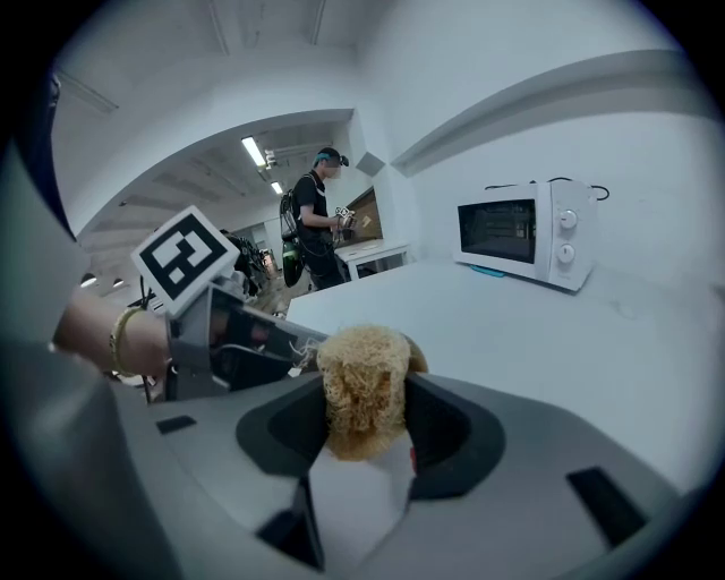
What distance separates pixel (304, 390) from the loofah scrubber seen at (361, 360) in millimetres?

33 mm

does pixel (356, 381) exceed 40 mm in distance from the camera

yes

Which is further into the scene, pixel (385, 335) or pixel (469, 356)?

pixel (469, 356)

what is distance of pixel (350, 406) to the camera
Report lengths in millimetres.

83 mm

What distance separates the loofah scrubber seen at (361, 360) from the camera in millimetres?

88 mm

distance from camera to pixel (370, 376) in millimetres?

85 mm

